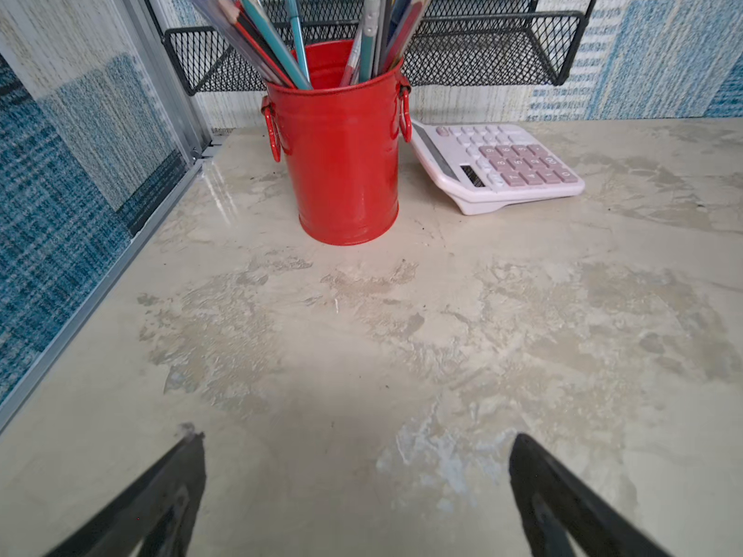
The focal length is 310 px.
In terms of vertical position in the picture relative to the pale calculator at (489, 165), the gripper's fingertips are further down.
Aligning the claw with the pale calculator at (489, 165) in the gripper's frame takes 11 cm to the right and 4 cm up.
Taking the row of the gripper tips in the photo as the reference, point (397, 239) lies above it.
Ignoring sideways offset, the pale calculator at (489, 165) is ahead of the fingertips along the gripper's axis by 22 cm.
